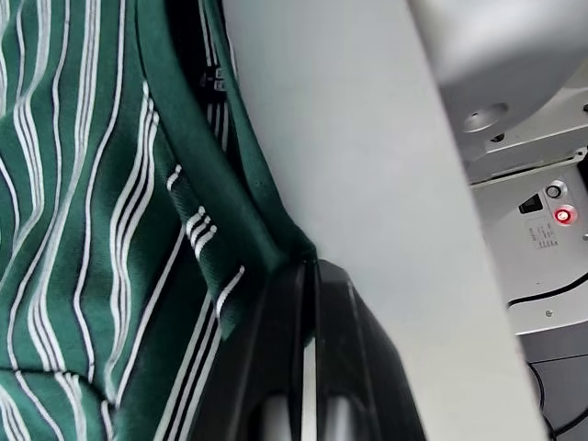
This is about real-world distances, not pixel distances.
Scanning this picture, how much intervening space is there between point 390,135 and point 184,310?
0.101 metres

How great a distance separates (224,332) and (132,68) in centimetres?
11.3

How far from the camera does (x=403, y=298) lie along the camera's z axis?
10.3 centimetres

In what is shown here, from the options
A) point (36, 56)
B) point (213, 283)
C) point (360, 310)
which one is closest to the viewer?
point (360, 310)

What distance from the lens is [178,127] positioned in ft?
0.346

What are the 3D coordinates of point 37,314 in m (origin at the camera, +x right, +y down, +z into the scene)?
(-0.110, 0.031, 0.116)

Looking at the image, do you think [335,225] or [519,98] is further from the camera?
[519,98]

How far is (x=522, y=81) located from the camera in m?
0.140

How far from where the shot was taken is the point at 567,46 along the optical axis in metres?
0.123

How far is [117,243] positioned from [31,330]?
62mm

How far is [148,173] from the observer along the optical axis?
106 millimetres

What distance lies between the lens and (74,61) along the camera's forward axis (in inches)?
5.33

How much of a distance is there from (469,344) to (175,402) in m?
0.103

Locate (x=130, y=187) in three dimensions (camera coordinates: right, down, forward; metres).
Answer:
(-0.065, -0.020, 0.107)

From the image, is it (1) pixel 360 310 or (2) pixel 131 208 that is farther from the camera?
(2) pixel 131 208

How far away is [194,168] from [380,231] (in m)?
0.074

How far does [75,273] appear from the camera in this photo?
0.111 meters

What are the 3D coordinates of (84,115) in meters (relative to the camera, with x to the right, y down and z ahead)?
(-0.098, -0.057, 0.126)

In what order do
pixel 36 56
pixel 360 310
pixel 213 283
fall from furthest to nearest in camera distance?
1. pixel 36 56
2. pixel 213 283
3. pixel 360 310

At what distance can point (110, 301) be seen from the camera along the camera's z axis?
0.345ft

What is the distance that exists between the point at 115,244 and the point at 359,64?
120 mm

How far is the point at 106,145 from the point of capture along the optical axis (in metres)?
0.116
